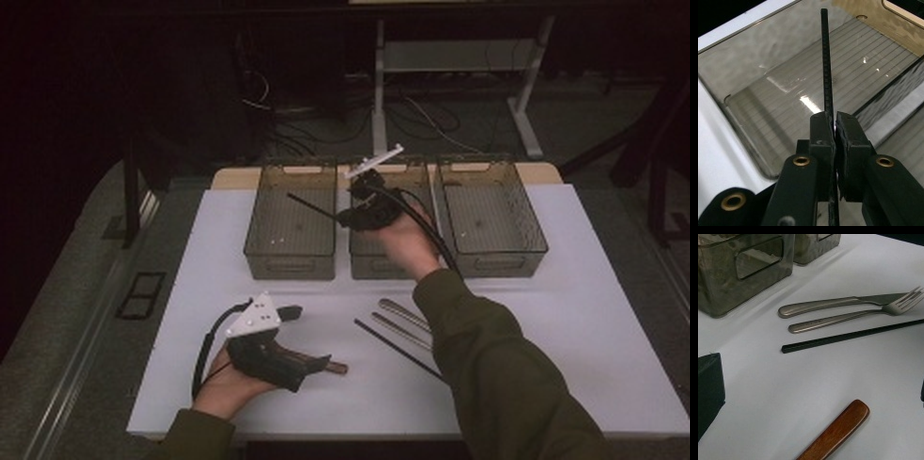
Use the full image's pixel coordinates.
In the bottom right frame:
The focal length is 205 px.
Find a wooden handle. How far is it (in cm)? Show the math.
Position in the image: (837, 429)
Endpoints: (827, 428), (842, 443)
Size in the image = sqrt((842 - 827)^2 + (443 - 428)^2) = 21 px
True size: about 1.4 cm
Distance from the camera = focal length * true size / size in the image = 205 * 1.4 / 21 = 13.7 cm
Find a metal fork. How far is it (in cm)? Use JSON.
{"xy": [853, 316], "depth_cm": 24.9}
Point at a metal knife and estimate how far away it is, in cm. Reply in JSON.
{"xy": [831, 305], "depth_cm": 26.0}
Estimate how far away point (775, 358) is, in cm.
19.4
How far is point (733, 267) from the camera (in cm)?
20.7
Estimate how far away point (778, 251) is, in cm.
27.8
